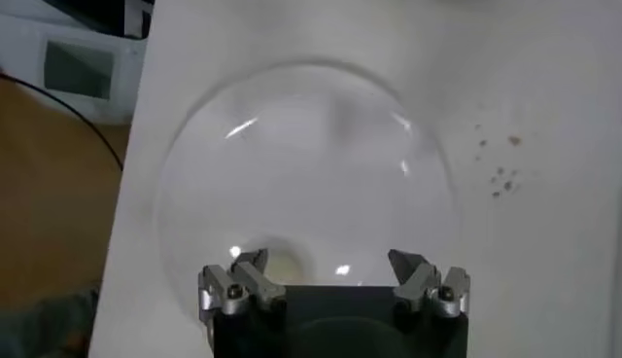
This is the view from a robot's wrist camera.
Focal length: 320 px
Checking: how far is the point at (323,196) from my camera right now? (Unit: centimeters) 36
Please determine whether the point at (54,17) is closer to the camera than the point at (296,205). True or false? false
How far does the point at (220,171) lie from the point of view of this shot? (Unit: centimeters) 35
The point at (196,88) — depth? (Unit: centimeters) 36
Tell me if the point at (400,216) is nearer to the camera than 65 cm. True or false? true
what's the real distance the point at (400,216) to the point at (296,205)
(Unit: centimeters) 12
